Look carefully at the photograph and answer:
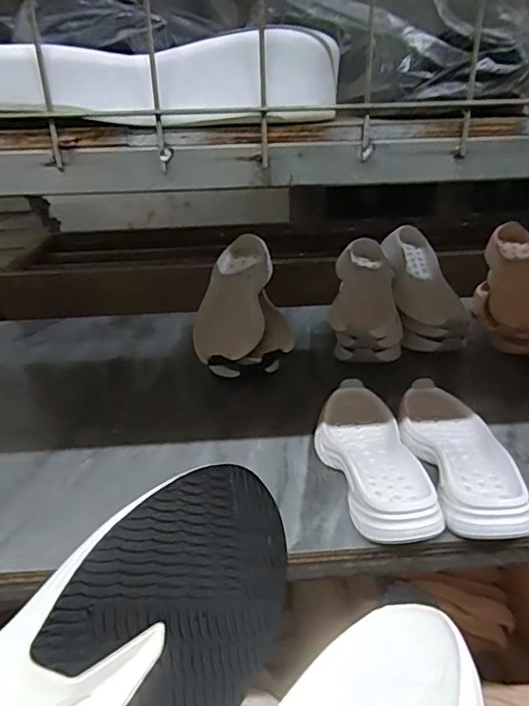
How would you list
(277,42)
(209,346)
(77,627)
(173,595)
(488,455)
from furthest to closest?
(209,346)
(488,455)
(277,42)
(173,595)
(77,627)

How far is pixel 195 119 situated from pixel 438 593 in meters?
1.199

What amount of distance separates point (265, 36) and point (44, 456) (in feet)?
1.827

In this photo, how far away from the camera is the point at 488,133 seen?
1.203 feet

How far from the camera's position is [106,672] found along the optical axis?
0.813 feet

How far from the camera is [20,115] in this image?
0.348 meters

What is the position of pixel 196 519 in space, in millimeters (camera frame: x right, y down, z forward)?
(-37, 90, 290)

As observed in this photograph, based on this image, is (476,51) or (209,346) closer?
(476,51)

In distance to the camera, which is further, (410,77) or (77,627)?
(410,77)

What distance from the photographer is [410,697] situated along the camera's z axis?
26.3 centimetres

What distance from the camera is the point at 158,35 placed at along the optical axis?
386 mm

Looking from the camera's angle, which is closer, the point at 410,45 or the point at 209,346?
the point at 410,45

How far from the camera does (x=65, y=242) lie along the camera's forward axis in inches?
84.80

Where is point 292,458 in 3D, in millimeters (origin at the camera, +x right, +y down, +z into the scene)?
(34, 130, 667)

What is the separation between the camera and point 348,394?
0.738 m

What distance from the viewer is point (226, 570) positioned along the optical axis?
0.291 meters

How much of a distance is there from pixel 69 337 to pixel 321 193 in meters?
1.454

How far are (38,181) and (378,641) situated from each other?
35.1cm

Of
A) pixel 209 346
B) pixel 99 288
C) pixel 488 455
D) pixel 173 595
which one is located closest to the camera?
pixel 173 595

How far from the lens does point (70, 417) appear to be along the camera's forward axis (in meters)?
0.791

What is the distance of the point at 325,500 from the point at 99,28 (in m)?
0.486

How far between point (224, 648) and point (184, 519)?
0.067 metres

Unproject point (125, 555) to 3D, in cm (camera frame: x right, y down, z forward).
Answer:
(-6.8, 9.8, 26.2)
